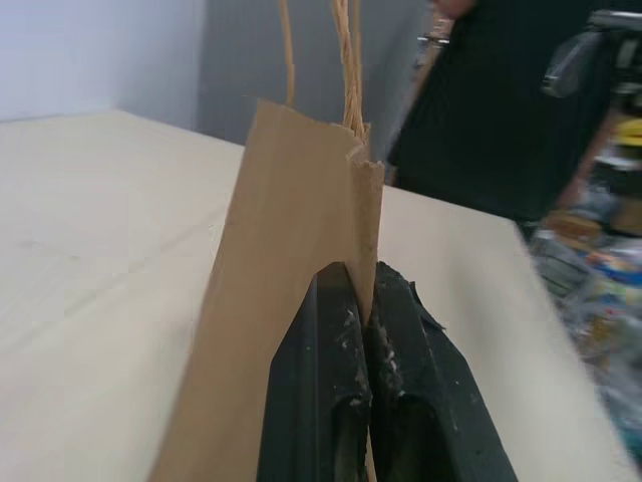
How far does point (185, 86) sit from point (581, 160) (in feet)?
2.902

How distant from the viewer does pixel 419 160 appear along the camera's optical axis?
84.4cm

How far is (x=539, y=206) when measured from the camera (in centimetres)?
85.3

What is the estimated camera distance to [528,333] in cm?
37.2

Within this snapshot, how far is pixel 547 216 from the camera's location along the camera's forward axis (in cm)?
86.9

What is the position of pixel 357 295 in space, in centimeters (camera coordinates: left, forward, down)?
(-0.7, 7.3, 1.0)

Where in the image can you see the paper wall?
(291, 250)

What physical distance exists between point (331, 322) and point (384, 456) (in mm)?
22

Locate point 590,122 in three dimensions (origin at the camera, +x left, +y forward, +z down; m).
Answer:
(-0.555, 0.811, -0.251)

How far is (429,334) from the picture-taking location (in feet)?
0.217

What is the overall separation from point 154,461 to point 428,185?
0.767 metres

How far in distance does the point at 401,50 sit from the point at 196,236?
27.99 inches

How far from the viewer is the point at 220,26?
86.8cm

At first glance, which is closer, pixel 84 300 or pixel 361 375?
pixel 361 375

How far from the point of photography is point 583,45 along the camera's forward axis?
0.652ft

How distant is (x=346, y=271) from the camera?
76 millimetres

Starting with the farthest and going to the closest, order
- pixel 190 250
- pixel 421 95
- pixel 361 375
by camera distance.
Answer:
pixel 421 95 → pixel 190 250 → pixel 361 375

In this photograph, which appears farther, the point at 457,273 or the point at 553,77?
the point at 457,273
